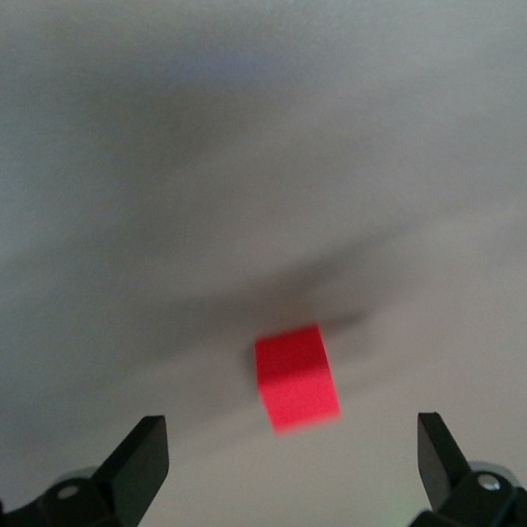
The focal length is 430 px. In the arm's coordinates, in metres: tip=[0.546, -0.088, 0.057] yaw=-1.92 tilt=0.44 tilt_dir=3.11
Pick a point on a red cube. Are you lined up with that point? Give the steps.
Red cube: pixel (293, 377)
Spot straight below the gripper: (279, 317)
Error right in the image ≈ 0.003 m
Error up in the image ≈ -0.015 m
Image right, in the arm's axes = (cos(yaw), sin(yaw)) = (cos(-1.92), sin(-1.92)) = (-0.342, -0.940)
Image up, in the arm's axes = (-sin(yaw), cos(yaw)) = (0.940, -0.342)
Move = error right × image right + error up × image up = 0.003 × (-0.342, -0.940) + (-0.015) × (0.940, -0.342) = (-0.015, 0.002) m
New position = tip + move = (0.546, -0.088) + (-0.015, 0.002) = (0.531, -0.086) m
Distance to move = √((-0.015)² + 0.002²) = 0.015 m
Lined up (within 0.02 m)? 0.015 < 0.02, so yes
